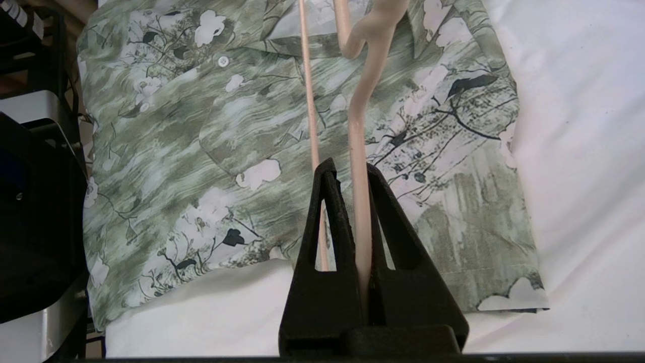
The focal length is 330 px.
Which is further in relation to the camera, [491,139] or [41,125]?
[41,125]

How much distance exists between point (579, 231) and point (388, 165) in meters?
0.122

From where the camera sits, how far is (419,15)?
0.267m

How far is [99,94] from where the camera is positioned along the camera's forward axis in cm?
41.6

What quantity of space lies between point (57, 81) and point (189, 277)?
0.421m

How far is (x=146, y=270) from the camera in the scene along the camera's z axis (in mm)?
290

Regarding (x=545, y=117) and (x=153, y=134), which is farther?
(x=153, y=134)

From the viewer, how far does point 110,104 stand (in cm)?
39.6

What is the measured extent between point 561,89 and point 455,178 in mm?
89

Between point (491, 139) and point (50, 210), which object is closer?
point (491, 139)

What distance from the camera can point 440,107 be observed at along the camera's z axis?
0.240 meters

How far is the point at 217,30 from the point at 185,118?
4.77 inches

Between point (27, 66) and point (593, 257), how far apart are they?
70.5cm

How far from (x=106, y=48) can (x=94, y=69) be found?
0.033 metres

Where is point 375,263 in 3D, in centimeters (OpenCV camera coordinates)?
(1.3, 2.1, 8.6)

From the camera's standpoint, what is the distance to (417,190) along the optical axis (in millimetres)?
231

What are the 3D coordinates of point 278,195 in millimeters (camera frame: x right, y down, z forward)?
(-38, 10, 271)

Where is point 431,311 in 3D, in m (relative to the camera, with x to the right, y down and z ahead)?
(0.024, 0.028, 0.072)

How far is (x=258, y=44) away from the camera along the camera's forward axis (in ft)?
1.138

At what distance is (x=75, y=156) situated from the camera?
1.461 feet

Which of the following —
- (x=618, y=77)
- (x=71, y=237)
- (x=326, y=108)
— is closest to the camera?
(x=618, y=77)

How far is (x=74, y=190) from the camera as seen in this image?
1.362 feet

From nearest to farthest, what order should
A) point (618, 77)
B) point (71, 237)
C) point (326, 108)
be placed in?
point (618, 77) → point (326, 108) → point (71, 237)
